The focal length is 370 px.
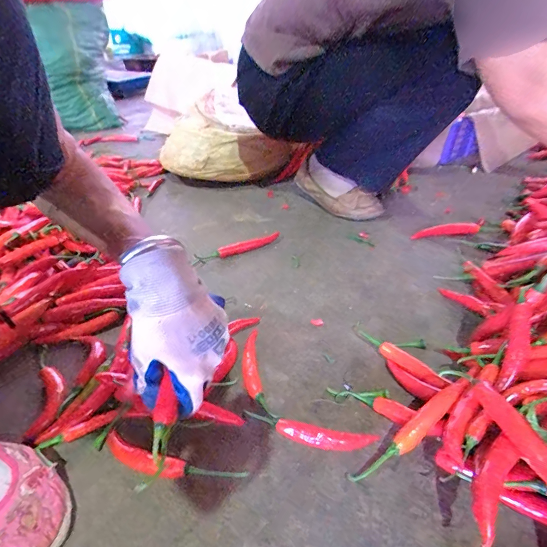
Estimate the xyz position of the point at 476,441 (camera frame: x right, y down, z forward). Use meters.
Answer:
(0.182, 0.150, 0.333)

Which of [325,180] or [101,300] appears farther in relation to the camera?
[325,180]

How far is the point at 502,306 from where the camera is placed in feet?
1.596

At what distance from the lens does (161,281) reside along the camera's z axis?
29.4 centimetres

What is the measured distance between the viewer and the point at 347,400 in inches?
16.61

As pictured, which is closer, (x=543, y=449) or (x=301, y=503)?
(x=543, y=449)

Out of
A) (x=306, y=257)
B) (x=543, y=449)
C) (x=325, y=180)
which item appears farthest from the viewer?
(x=325, y=180)

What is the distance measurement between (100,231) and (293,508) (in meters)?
0.307

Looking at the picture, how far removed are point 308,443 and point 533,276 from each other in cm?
34.9

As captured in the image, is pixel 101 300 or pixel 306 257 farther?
pixel 306 257

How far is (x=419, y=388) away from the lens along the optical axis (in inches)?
16.49

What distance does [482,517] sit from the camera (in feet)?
0.907

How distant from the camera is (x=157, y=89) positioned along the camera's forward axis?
136.0 centimetres

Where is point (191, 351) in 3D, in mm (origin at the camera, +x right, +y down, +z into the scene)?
(-66, 63, 298)

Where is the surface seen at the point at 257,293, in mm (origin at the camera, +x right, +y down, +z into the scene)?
(-26, 31, 595)

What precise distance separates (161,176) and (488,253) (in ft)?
2.658

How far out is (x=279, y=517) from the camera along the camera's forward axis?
331 millimetres

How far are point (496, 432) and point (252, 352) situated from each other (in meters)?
0.272

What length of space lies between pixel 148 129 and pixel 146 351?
1.311m

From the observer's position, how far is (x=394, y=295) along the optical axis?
573 mm

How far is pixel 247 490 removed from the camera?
1.145ft

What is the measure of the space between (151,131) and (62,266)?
892 millimetres

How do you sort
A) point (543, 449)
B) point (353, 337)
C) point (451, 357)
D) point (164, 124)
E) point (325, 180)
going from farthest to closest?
point (164, 124) → point (325, 180) → point (353, 337) → point (451, 357) → point (543, 449)
